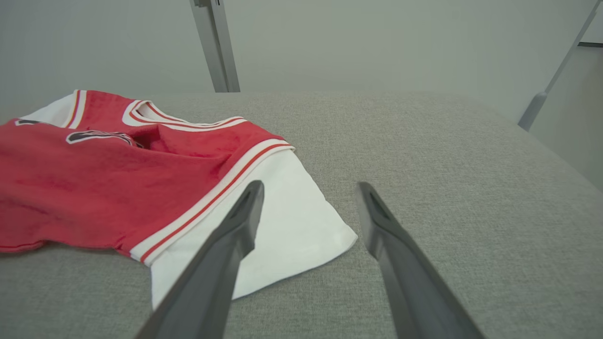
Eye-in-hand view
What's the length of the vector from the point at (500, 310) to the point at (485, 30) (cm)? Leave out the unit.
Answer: 72.3
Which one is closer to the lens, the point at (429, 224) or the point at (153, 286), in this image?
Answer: point at (153, 286)
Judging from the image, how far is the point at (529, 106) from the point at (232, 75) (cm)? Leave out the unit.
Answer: 93.2
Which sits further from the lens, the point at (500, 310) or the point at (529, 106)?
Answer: point at (529, 106)
